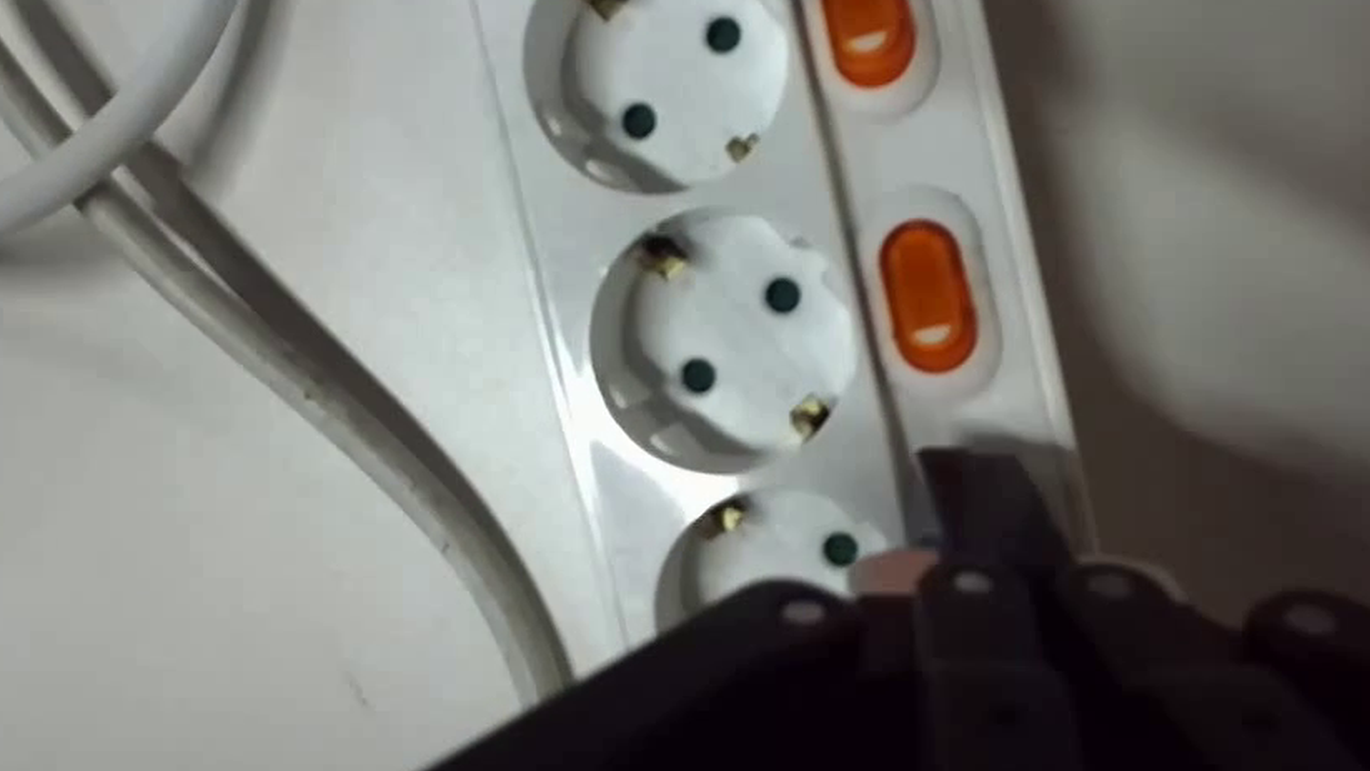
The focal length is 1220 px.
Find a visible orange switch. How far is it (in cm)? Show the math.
Location: (923, 260)
Endpoints: (913, 220), (944, 372)
Apparent size = √((944 - 913)² + (372 - 220)²) = 155 px
Real size ≈ 2.3 cm
Depth = focal length × real size / apparent size = 1220 × 2.3 / 155 = 18.1 cm
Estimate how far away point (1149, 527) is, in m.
0.210
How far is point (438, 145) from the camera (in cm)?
22.4
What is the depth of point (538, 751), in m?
0.099
